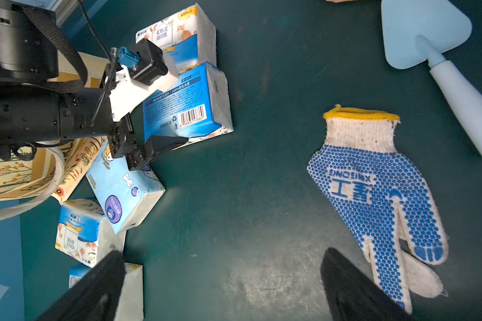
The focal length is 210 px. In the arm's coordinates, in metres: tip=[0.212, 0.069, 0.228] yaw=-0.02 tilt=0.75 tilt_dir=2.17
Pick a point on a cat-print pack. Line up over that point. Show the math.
Cat-print pack: pixel (176, 30)
Where the gripper would land: (296, 205)
Gap right in the picture: about -0.159 m
Gap up in the picture: about 0.248 m
Picture right, in the arm's axes = (cos(yaw), sin(yaw)) = (cos(-0.02), sin(-0.02)) = (1.000, -0.020)
Picture up, in the arm's axes = (-sin(yaw), cos(yaw)) = (0.020, 1.000)
Move = gap right * picture right + gap up * picture up = -0.159 * (1.000, -0.020) + 0.248 * (0.020, 1.000) = (-0.154, 0.251) m
New position = tip + move = (0.212, 0.069) + (-0.154, 0.251) = (0.058, 0.320) m
Distance to move = sqrt((-0.154)^2 + 0.251^2) = 0.294 m
Lined up before the move (within 0.02 m)? 0.294 >= 0.02, so no
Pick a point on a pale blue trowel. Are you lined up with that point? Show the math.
Pale blue trowel: pixel (426, 30)
Where the gripper would land: (296, 205)
Gap right in the picture: about 0.145 m
Gap up in the picture: about 0.188 m
Picture right, in the arm's axes = (cos(yaw), sin(yaw)) = (cos(-0.02), sin(-0.02)) = (1.000, -0.020)
Picture up, in the arm's axes = (-sin(yaw), cos(yaw)) = (0.020, 1.000)
Move = gap right * picture right + gap up * picture up = 0.145 * (1.000, -0.020) + 0.188 * (0.020, 1.000) = (0.149, 0.185) m
New position = tip + move = (0.212, 0.069) + (0.149, 0.185) = (0.361, 0.254) m
Distance to move = sqrt(0.149^2 + 0.185^2) = 0.238 m
Lined up (within 0.02 m)? 0.238 >= 0.02, so no
